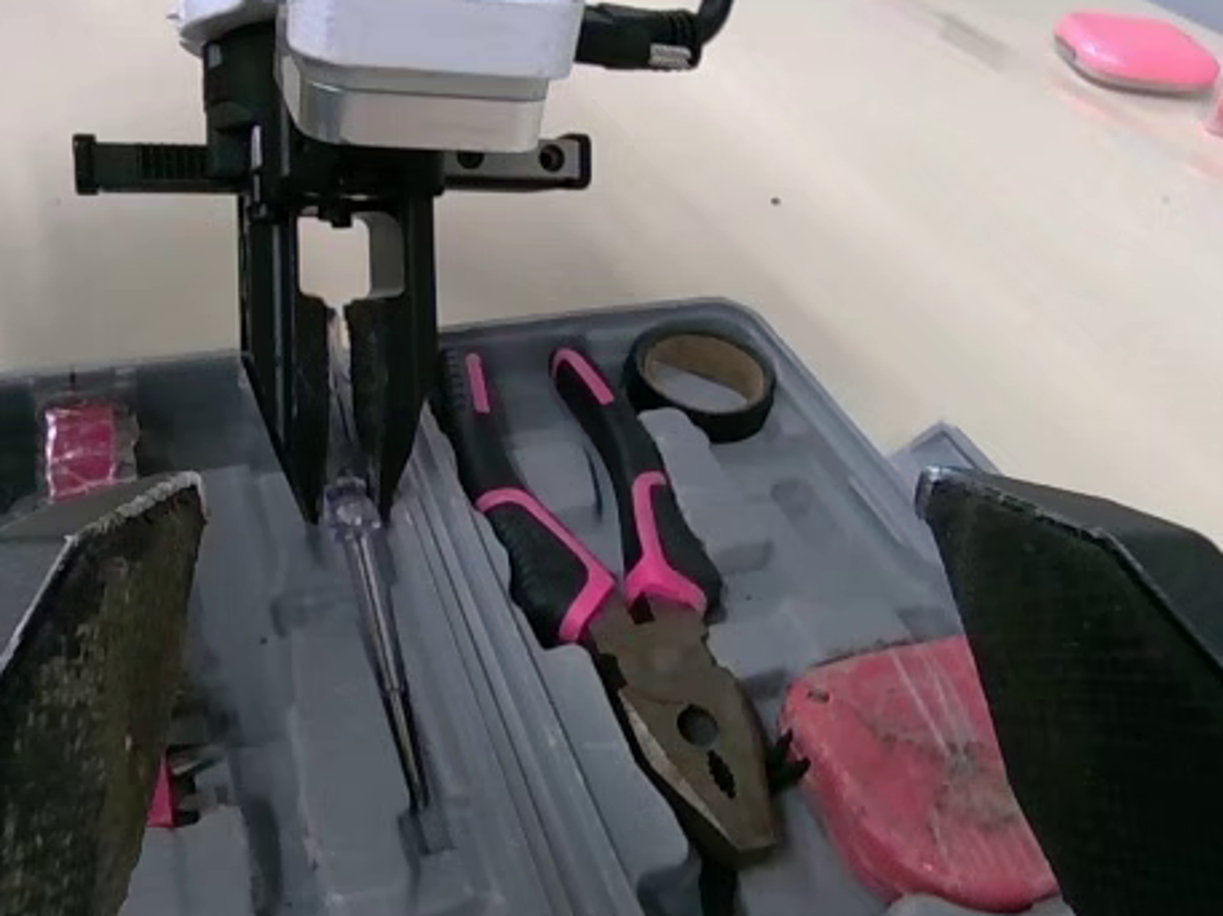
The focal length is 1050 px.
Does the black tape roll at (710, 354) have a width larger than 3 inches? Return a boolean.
False

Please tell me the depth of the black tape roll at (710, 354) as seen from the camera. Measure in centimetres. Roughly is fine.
32 centimetres

